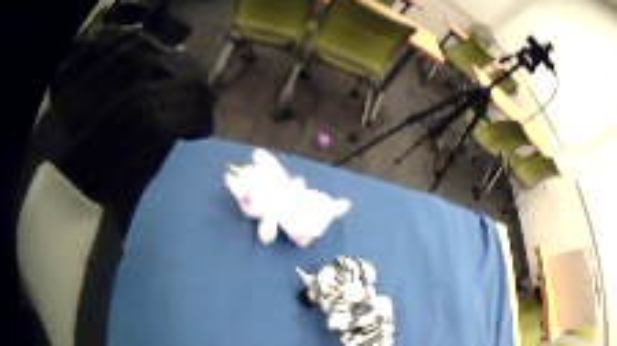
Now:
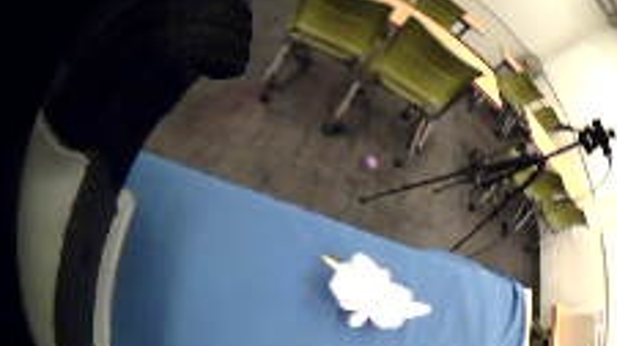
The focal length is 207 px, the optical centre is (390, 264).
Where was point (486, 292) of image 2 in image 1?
[445, 221]
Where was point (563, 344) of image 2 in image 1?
[557, 291]
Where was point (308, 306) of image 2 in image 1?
[221, 226]
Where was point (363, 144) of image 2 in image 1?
[314, 124]
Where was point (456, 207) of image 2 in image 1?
[421, 175]
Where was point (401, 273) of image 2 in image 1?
[330, 194]
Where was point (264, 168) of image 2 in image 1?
hidden
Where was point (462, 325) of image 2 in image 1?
[420, 255]
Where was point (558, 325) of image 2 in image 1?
[545, 271]
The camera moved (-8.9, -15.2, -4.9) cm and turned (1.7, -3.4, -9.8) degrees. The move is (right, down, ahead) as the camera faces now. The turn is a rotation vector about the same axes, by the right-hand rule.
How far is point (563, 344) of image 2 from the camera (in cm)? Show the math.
Same point in image 1: (557, 291)
Lens distortion: too large to triangulate
Depth ≈ 100.6 cm
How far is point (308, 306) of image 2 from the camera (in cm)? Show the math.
Same point in image 1: (221, 226)
Lens distortion: too large to triangulate
Depth ≈ 30.6 cm
